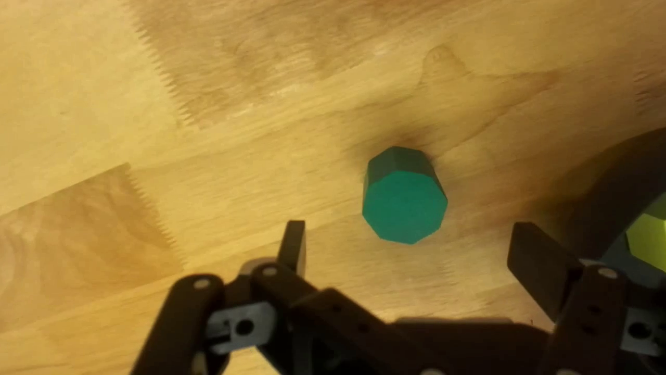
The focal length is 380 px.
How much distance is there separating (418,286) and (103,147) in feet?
0.685

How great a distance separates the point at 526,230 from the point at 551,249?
0.016m

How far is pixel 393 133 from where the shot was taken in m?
0.207

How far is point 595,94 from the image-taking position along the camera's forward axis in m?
0.191

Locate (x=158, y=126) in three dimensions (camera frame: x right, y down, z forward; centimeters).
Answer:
(-9.9, -3.5, 21.7)

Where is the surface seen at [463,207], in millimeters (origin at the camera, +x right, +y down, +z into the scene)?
(75, 10, 220)

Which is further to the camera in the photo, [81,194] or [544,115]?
[81,194]

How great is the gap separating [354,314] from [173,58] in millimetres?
174

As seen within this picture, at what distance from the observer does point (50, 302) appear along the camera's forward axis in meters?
0.274

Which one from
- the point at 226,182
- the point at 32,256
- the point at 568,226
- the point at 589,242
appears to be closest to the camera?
the point at 589,242

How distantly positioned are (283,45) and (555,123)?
146 mm

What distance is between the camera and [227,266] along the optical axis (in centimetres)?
24.9

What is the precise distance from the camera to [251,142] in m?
0.216

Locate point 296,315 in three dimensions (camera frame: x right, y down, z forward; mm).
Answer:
(-9, 31, 93)

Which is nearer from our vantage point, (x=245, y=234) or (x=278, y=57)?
(x=278, y=57)

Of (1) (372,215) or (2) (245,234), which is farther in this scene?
(2) (245,234)

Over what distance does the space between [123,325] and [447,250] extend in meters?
0.234

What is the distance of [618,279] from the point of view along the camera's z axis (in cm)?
11.2

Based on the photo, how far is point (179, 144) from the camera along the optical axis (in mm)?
220

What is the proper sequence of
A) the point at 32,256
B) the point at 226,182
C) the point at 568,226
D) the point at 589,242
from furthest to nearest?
the point at 32,256, the point at 226,182, the point at 568,226, the point at 589,242

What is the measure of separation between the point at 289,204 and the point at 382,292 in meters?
0.084

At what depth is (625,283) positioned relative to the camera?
4.36 inches

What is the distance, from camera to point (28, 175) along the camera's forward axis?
23.6cm
